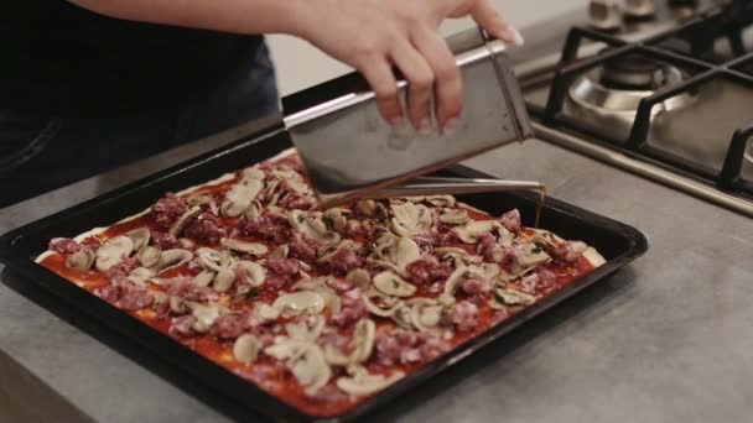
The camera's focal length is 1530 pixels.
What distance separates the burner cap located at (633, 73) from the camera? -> It's about 4.9 feet away.
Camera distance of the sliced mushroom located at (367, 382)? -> The sliced mushroom located at (367, 382) sits about 3.5 feet away.
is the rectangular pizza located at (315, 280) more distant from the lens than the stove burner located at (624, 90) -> no
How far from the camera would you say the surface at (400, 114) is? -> About 3.7 feet.
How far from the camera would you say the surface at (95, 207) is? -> The surface at (95, 207) sits about 4.3 feet away.
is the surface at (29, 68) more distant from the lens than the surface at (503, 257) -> yes
